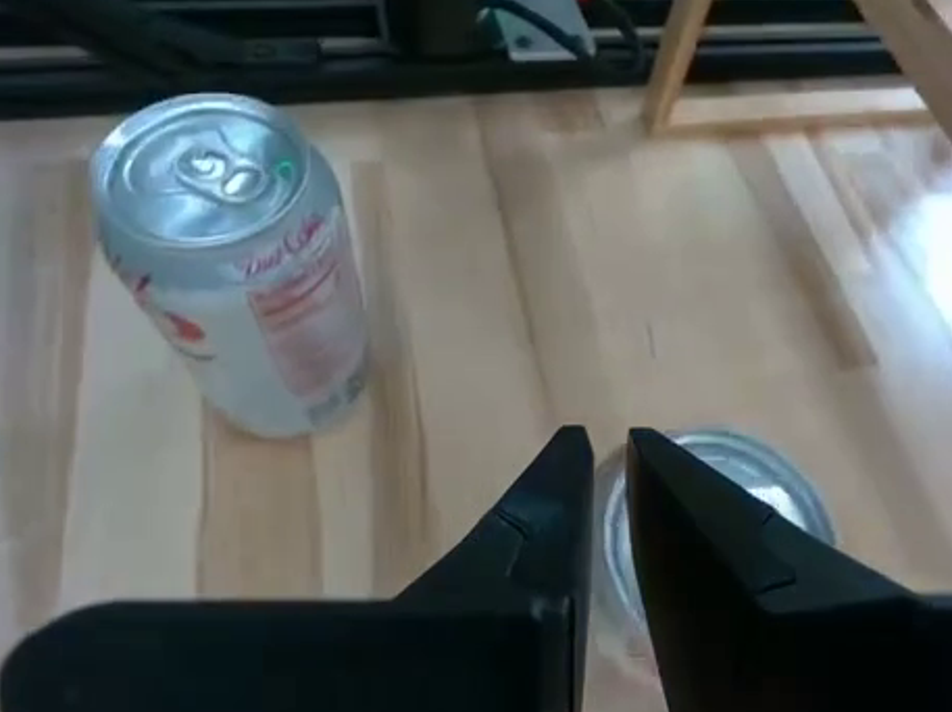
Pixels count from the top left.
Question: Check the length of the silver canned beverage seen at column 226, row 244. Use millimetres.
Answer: 121 millimetres

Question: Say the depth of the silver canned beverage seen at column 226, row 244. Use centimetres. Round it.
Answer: 17 centimetres

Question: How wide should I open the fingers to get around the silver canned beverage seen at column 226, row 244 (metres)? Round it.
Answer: 0.06 metres

